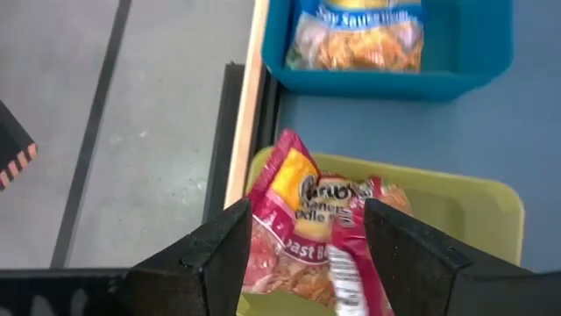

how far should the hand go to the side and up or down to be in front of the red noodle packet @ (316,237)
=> Right 14 mm and down 68 mm.
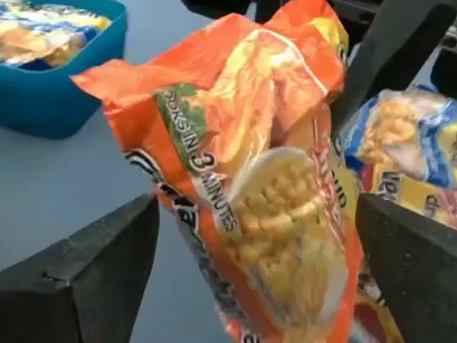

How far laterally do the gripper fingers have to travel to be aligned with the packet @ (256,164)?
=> Left 3 mm.
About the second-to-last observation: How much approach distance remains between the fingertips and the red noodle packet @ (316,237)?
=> Approx. 79 mm.
